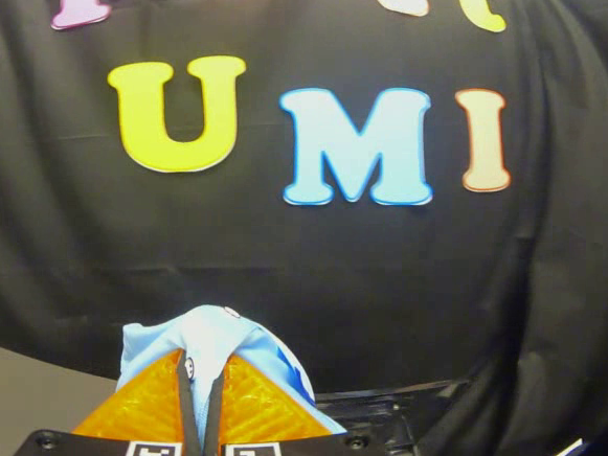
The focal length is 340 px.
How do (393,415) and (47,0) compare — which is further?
(47,0)

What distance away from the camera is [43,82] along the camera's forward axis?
53.7cm

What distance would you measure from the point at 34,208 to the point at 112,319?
401 mm

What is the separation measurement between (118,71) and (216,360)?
78.2cm

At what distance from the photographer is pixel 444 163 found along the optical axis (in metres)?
0.777

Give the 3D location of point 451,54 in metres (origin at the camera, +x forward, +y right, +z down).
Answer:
(0.688, 0.418, -0.476)

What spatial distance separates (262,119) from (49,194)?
1.813 ft

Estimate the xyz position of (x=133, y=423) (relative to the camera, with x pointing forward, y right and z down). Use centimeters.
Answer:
(7.3, -4.4, 6.8)

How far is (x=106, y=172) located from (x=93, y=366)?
2.156ft

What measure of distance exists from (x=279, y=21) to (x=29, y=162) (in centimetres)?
71.5

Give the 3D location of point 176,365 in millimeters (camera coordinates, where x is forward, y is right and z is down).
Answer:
(113, -45, 62)

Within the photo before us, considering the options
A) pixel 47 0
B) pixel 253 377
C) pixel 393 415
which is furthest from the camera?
pixel 47 0

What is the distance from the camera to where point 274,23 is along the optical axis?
2.105ft

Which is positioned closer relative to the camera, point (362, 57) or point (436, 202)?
point (362, 57)

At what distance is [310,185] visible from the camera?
77.7cm

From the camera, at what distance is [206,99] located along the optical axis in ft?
2.258

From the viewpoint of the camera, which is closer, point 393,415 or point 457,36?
point 393,415

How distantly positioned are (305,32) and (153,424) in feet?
2.673

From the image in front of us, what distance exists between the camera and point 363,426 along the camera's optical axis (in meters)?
0.353

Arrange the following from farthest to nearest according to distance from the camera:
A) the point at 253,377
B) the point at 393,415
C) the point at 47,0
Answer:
the point at 47,0, the point at 393,415, the point at 253,377

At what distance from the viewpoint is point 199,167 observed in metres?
0.740

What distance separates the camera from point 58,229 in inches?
25.96

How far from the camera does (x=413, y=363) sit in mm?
983
